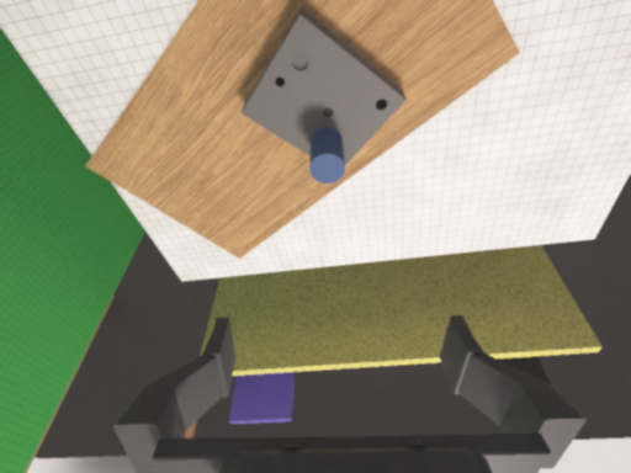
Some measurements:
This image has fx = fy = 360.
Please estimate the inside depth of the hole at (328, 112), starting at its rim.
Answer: roughly 0.7 centimeters
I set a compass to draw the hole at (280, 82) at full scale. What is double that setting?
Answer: roughly 1.2 centimeters
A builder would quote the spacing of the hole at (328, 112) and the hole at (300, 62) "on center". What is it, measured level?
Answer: roughly 6.8 centimeters
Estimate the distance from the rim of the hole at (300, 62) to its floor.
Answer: roughly 0.4 centimeters
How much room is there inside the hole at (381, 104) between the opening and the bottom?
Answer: roughly 1.6 centimeters
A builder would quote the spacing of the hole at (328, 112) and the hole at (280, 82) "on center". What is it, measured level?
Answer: roughly 6.8 centimeters
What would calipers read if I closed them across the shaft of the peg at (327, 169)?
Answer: roughly 4.3 centimeters
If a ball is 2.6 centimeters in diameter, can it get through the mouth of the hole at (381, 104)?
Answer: no
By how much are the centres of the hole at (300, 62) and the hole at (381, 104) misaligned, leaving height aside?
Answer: roughly 10.9 centimeters
